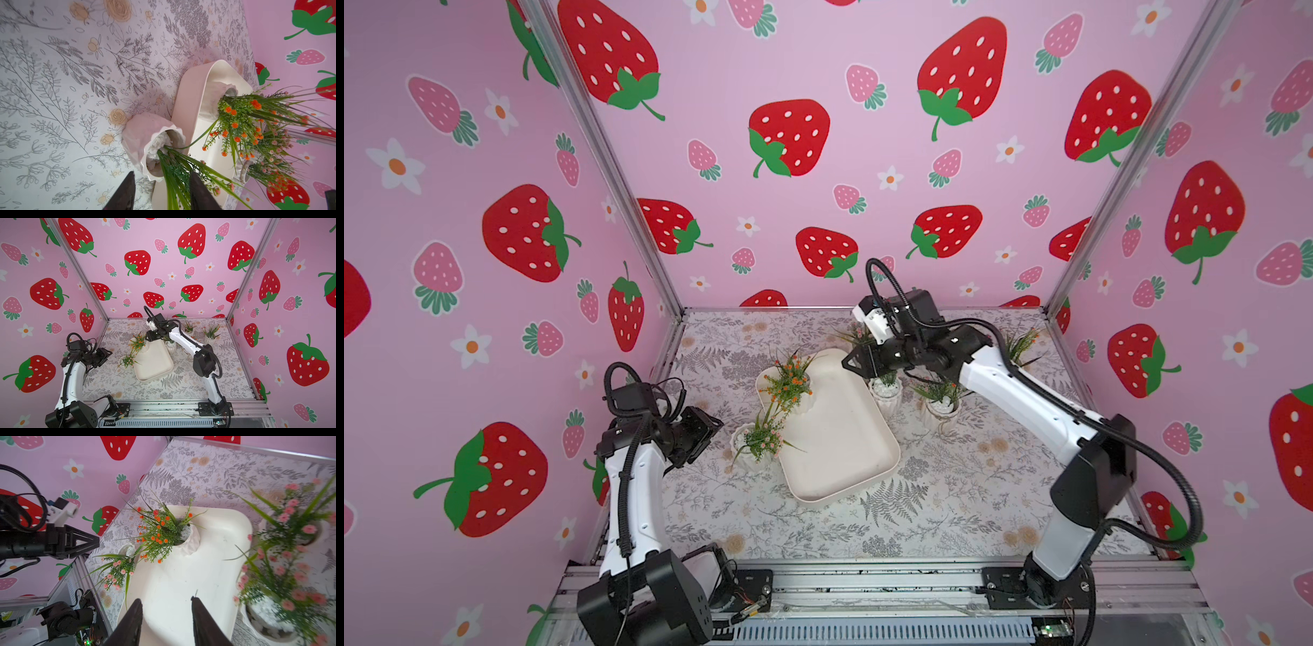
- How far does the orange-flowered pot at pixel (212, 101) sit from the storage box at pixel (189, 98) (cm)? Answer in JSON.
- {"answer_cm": 5.2}
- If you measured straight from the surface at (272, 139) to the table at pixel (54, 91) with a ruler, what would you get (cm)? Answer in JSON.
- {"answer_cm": 43.0}
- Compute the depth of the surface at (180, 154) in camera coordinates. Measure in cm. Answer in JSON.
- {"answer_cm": 19.1}
